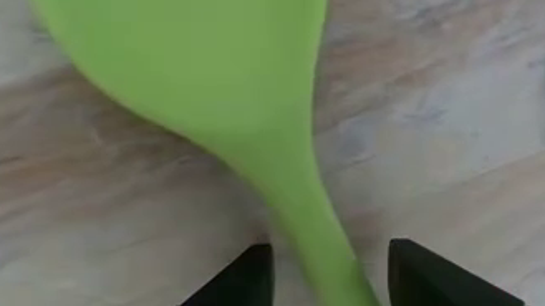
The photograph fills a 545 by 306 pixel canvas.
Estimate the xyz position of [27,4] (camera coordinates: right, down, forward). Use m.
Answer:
(-0.040, -0.025, 0.089)

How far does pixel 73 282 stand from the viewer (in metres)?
0.102

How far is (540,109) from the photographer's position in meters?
0.111

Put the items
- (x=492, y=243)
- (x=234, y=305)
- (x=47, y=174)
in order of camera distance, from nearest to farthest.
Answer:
(x=234, y=305)
(x=47, y=174)
(x=492, y=243)

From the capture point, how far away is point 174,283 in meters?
0.106

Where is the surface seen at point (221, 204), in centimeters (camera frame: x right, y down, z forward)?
(-1.0, 1.0, 10.4)

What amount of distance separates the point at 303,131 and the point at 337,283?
3.3 centimetres

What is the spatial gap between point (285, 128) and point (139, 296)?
0.149 feet

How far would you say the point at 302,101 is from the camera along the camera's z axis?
91 millimetres

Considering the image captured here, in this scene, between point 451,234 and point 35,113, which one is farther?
point 451,234

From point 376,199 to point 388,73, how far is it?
0.026 metres

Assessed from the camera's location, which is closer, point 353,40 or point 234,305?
point 234,305

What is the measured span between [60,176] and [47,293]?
24 millimetres

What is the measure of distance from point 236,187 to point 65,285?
3.8 centimetres

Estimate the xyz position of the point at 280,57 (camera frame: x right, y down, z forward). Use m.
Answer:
(0.001, -0.016, 0.088)

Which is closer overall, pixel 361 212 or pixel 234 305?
pixel 234 305

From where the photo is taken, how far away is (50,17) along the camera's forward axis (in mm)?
81

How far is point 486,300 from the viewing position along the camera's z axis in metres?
0.076

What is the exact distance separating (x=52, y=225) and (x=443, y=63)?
3.16 inches

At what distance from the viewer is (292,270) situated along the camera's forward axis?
10.9cm

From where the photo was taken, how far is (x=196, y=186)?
4.00 inches

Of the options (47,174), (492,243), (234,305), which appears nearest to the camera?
(234,305)

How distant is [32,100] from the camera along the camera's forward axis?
0.304 ft
